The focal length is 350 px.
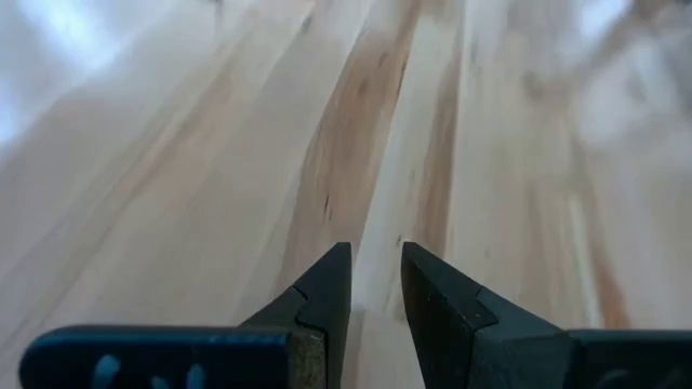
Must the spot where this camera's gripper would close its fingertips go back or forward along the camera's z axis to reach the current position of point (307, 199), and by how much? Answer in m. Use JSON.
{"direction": "forward", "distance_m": 0.075}

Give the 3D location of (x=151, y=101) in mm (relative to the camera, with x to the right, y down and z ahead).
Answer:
(-113, -56, 201)

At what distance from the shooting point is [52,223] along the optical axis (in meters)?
0.15

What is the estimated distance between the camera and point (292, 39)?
0.852 ft

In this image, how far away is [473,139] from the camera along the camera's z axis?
0.24 metres

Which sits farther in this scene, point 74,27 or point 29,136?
point 74,27

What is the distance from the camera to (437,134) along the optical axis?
0.765 ft

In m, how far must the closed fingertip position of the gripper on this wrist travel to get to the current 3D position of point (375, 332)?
0.06

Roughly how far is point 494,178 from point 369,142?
0.08 m

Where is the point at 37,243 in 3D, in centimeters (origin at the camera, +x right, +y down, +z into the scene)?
(-13.1, 1.9, 14.6)

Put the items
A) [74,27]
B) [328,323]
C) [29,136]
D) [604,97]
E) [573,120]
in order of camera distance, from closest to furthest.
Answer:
[328,323], [29,136], [74,27], [573,120], [604,97]

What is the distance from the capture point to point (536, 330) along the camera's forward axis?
2.30 inches

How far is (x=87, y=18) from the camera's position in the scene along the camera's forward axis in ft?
0.75

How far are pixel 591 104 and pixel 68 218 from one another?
1.211ft

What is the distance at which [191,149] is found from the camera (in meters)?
0.19

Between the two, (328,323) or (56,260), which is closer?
(328,323)

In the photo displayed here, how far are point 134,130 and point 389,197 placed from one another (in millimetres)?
143

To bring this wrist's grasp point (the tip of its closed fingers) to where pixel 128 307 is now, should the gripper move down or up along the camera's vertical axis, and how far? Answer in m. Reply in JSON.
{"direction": "down", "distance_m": 0.025}

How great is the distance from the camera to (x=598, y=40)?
1.196 feet

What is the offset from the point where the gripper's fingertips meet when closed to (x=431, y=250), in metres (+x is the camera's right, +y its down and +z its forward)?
(0.033, 0.008, 0.073)

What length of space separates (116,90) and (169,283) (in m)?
0.13

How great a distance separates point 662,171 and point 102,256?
362 mm

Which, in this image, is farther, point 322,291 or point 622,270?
point 622,270

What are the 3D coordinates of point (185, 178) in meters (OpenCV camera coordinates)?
(-0.083, -0.010, 0.177)

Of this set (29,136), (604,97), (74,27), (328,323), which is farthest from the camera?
(604,97)

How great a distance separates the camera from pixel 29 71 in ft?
0.64

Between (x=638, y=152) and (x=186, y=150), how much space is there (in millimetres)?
321
